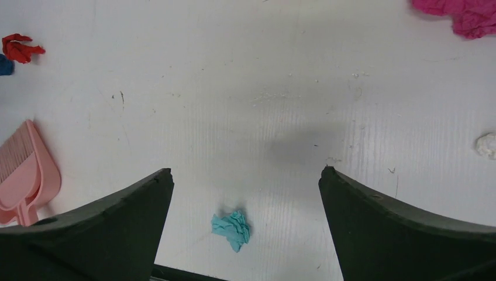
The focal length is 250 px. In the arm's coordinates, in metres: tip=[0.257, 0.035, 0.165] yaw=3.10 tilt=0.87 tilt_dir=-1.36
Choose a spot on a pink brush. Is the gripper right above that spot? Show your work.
Pink brush: at (30, 175)
Going straight down, the gripper lands at: (280, 151)
Error right in the image ≈ -0.377 m
Error up in the image ≈ -0.046 m
Image right, in the arm's axes = (cos(yaw), sin(yaw)) = (cos(3.10), sin(3.10)) = (-0.999, 0.042)
Image up, in the arm's axes = (-sin(yaw), cos(yaw)) = (-0.042, -0.999)
Move = error right · image right + error up · image up = -0.377 · (-0.999, 0.042) + (-0.046) · (-0.042, -0.999) = (0.379, 0.030) m
Goal = tip + move = (0.257, 0.035) + (0.379, 0.030) = (0.636, 0.065) m
Length of the move = √(0.379² + 0.030²) = 0.380 m
Lined up (within 0.02 m)? 0.380 ≥ 0.02, so no
